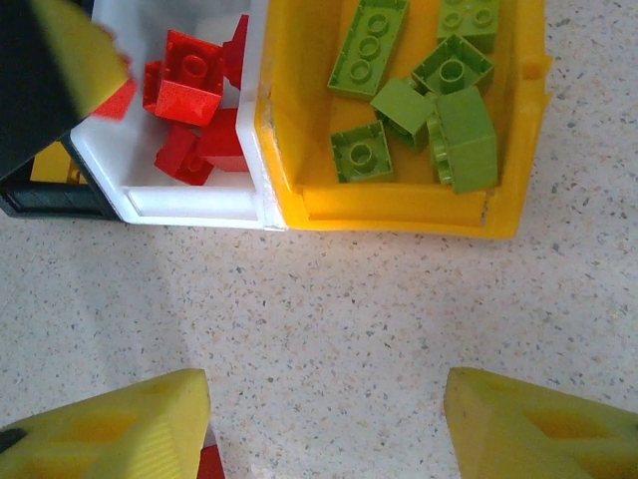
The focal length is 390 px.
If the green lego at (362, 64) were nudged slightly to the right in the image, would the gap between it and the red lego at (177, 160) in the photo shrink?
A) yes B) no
B
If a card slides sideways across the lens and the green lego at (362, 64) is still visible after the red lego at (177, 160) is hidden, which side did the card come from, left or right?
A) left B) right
A
